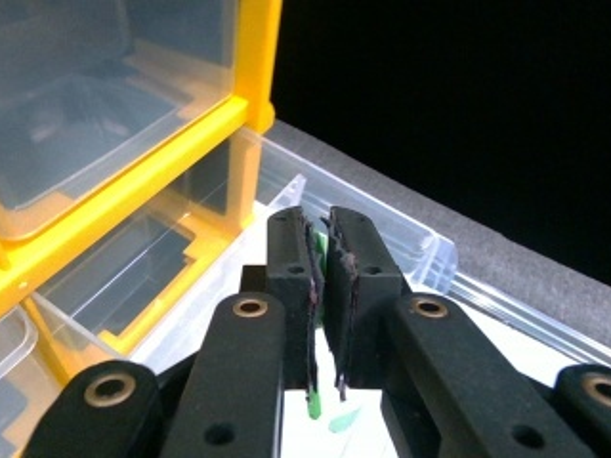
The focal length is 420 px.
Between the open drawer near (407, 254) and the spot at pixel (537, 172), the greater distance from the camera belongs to the spot at pixel (537, 172).
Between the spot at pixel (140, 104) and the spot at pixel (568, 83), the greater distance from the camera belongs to the spot at pixel (568, 83).
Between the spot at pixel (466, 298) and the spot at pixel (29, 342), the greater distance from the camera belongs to the spot at pixel (466, 298).
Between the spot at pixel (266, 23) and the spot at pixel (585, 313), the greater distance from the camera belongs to the spot at pixel (585, 313).
